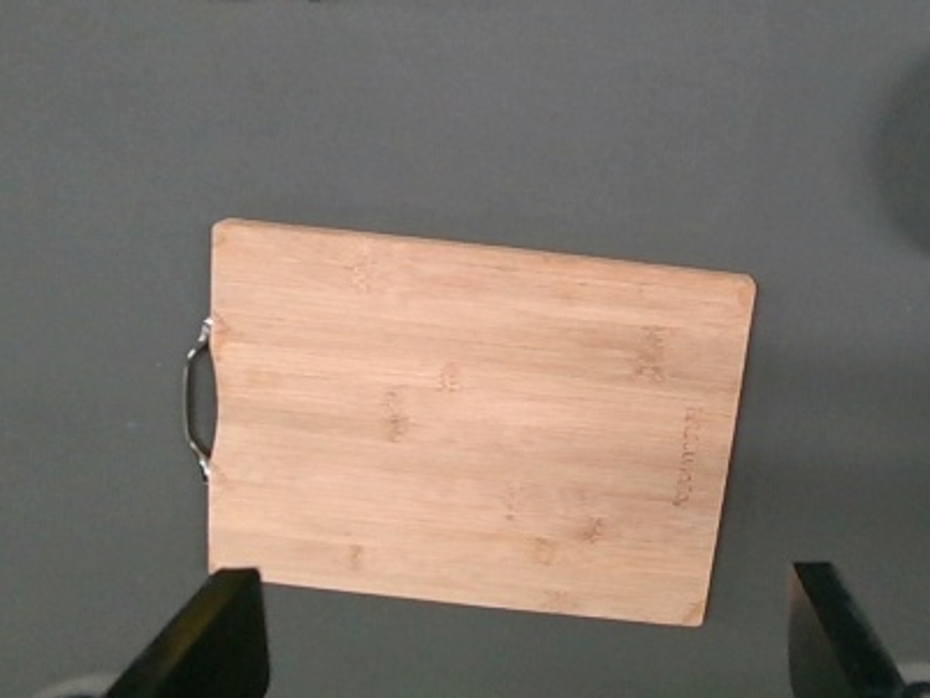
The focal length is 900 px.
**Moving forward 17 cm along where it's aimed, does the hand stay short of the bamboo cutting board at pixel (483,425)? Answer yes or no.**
yes

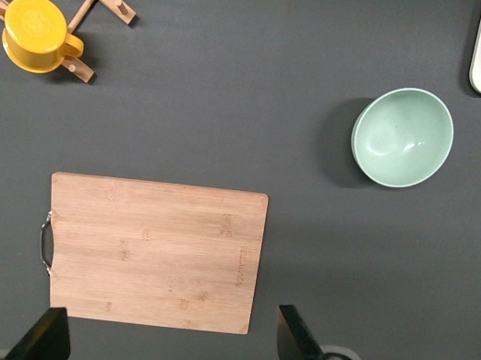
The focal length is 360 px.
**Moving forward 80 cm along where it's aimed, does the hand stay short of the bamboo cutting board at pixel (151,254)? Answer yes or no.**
no

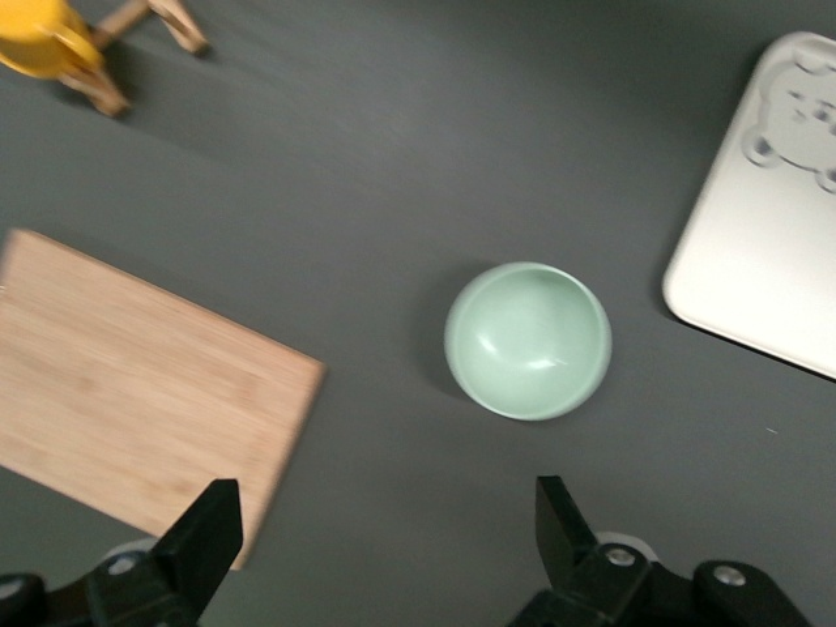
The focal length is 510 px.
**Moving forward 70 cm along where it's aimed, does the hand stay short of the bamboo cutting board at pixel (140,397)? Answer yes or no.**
no

